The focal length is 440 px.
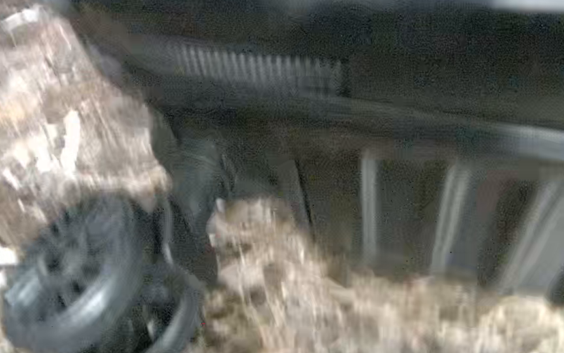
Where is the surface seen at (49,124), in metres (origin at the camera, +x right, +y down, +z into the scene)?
(-0.132, -0.028, 0.248)

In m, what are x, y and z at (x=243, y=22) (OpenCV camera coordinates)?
(-0.007, -0.024, 0.074)

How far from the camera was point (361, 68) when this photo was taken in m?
0.071

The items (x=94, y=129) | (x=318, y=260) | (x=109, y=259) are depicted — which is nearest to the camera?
(x=109, y=259)

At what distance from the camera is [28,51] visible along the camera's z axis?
0.300 meters

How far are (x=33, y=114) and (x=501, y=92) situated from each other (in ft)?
0.861

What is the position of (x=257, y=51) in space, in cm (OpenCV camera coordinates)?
(-0.4, -2.1, 7.7)

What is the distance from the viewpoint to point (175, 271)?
13.7cm

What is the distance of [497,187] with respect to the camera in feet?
0.297

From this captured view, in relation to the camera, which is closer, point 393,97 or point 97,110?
point 393,97

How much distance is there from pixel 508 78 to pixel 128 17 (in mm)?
66

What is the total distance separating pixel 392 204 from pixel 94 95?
208 mm

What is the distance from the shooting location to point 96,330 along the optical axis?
0.123 m

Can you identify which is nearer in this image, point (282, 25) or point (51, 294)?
point (282, 25)

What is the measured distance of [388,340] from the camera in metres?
0.150

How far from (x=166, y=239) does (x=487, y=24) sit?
0.352 feet

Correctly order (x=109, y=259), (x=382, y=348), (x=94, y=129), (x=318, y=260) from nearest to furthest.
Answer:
(x=109, y=259) → (x=382, y=348) → (x=318, y=260) → (x=94, y=129)

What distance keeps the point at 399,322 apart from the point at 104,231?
0.334ft

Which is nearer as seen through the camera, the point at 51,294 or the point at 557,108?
the point at 557,108

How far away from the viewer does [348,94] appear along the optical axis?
0.252ft

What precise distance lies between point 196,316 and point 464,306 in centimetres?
9.2

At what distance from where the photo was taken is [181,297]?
146 mm

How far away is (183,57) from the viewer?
0.085m
